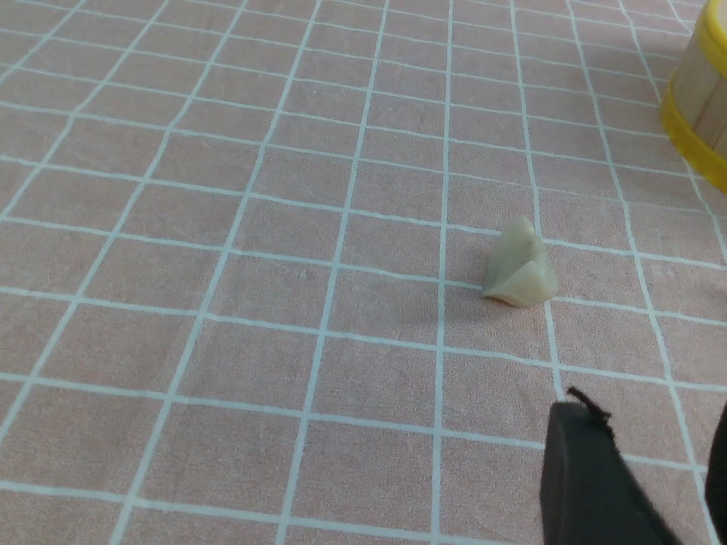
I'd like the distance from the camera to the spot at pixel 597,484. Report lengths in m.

around 0.089 m

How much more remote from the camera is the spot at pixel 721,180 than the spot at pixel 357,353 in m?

around 0.107 m

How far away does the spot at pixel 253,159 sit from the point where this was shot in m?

around 0.372 m

